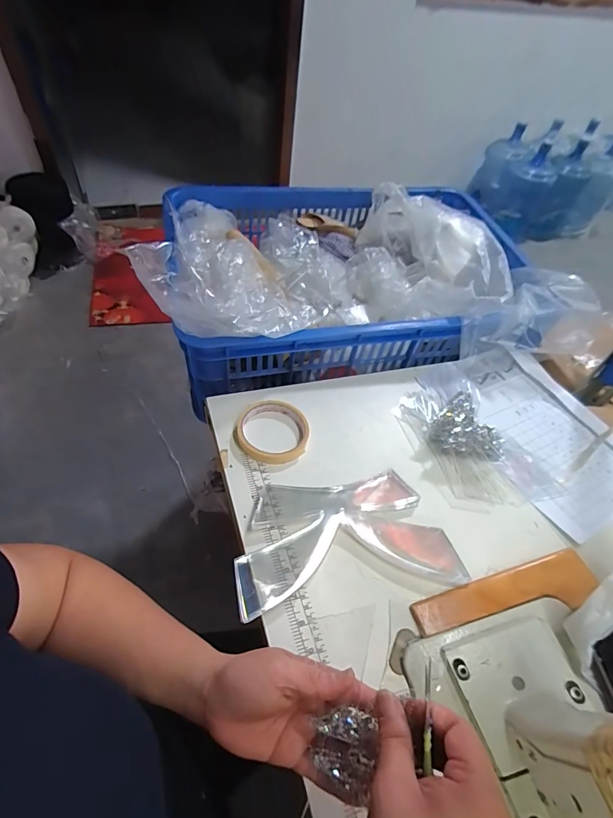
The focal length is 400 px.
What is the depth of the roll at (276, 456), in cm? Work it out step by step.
Edges: (233, 433), (310, 433)
True size ~ 9.7 cm
Apparent size = 310 - 233 = 77 px
Distance = focal length * true size / apparent size = 400 * 9.7 / 77 = 50.4 cm
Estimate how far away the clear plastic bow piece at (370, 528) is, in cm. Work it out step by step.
Edges: (234, 578), (449, 539)
True size ~ 23.4 cm
Apparent size = sqrt((449 - 234)**2 + (578 - 539)**2) = 219 px
Distance = focal length * true size / apparent size = 400 * 23.4 / 219 = 42.7 cm
